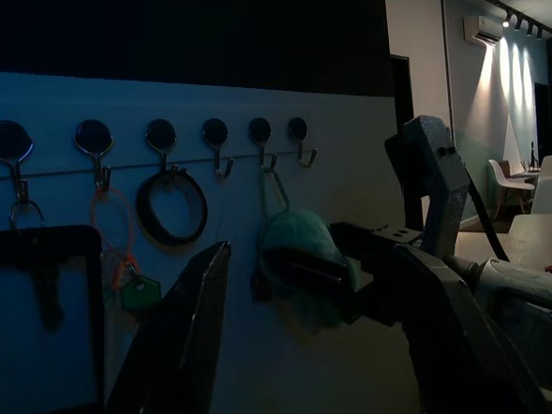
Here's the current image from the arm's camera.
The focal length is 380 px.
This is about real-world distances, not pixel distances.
distance from point (380,57) to point (542,286) is roughly 33.2 centimeters
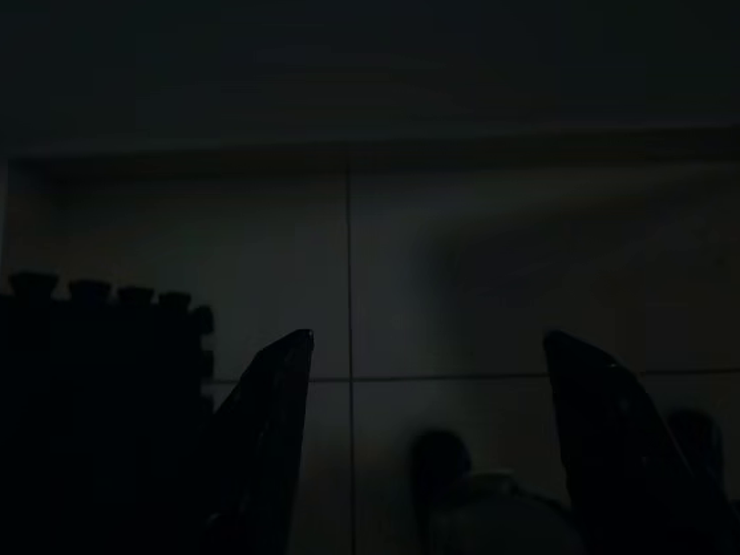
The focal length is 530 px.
distance from point (356,389) to point (230,303) is roughly 19.6 centimeters
